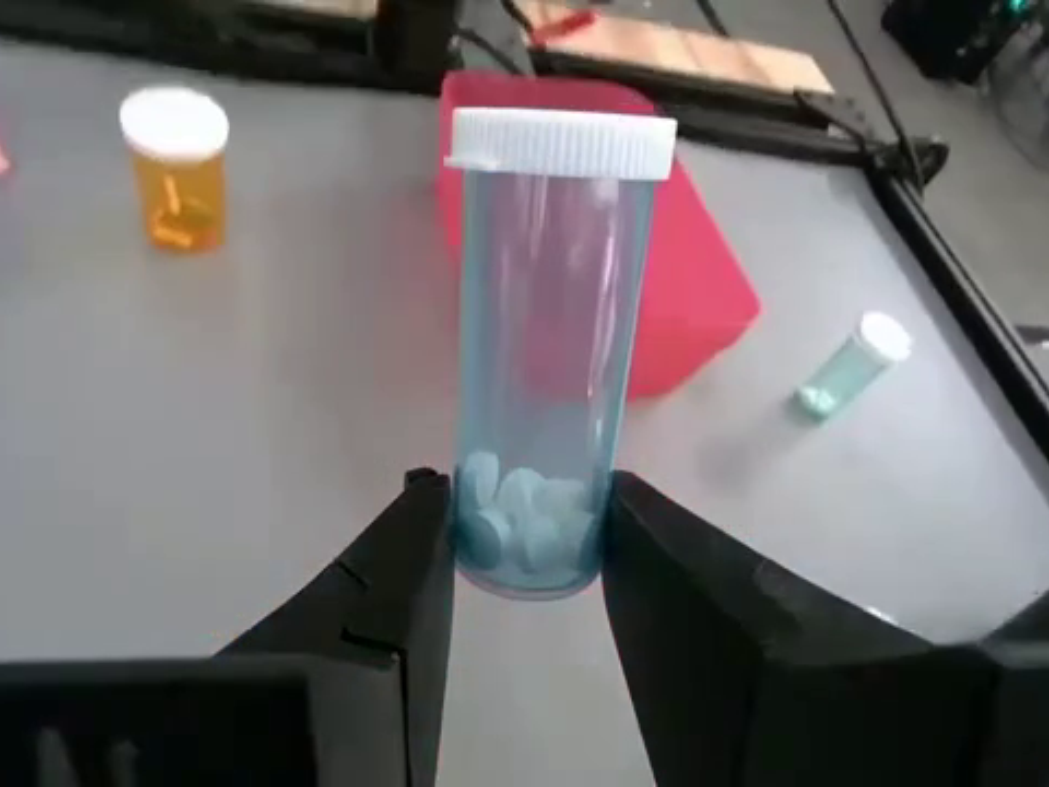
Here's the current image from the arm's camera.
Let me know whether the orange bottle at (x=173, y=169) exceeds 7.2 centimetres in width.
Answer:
no
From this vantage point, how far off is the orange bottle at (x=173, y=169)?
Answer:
31.8 centimetres
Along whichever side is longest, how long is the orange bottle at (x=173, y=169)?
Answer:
7.6 centimetres
